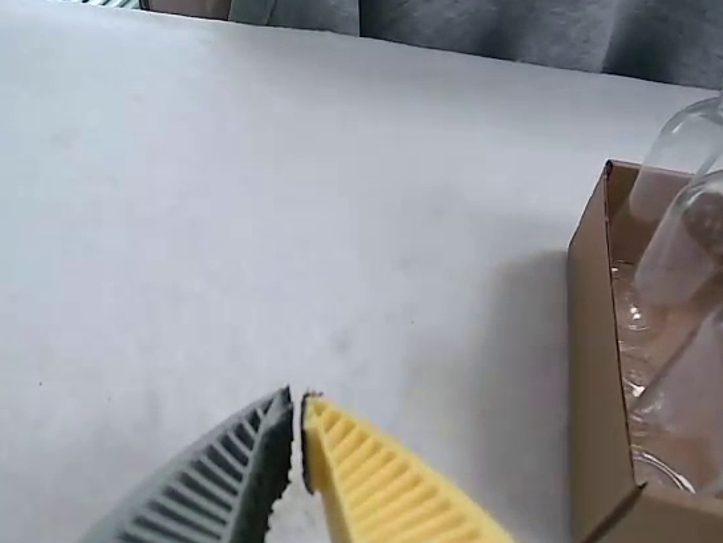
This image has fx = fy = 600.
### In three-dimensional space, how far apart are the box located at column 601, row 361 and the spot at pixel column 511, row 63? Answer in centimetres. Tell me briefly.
Roughly 27.9 centimetres.

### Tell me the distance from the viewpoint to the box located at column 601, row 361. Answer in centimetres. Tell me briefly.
The camera is 22.1 centimetres from the box located at column 601, row 361.

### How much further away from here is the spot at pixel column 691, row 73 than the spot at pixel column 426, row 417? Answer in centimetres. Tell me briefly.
Around 20.5 centimetres, I think.

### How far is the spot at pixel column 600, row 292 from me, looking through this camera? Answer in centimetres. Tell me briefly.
23.8 centimetres or so.

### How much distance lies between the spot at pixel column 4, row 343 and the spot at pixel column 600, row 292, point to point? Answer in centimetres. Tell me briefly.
About 23.8 centimetres, straight-line.

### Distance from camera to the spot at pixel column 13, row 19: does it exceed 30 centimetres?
yes

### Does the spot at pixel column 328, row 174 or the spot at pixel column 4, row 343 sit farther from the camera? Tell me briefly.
Looks like the spot at pixel column 328, row 174.

